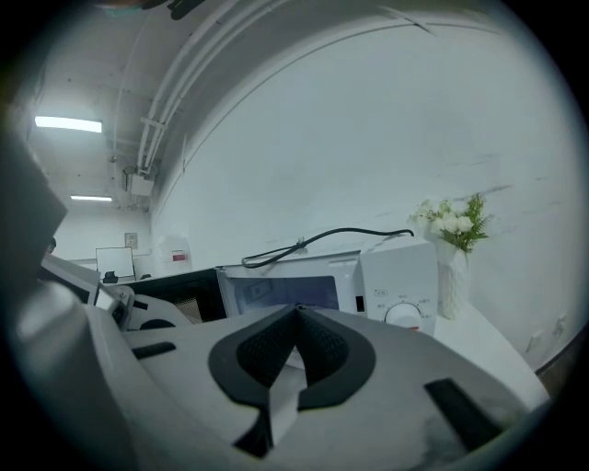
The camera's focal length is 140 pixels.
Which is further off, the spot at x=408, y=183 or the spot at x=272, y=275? spot at x=408, y=183
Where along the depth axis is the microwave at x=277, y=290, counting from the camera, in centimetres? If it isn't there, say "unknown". 57.2
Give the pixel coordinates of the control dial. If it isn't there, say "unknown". x=404, y=315
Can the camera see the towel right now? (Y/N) N
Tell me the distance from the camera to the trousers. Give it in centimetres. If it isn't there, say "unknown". unknown
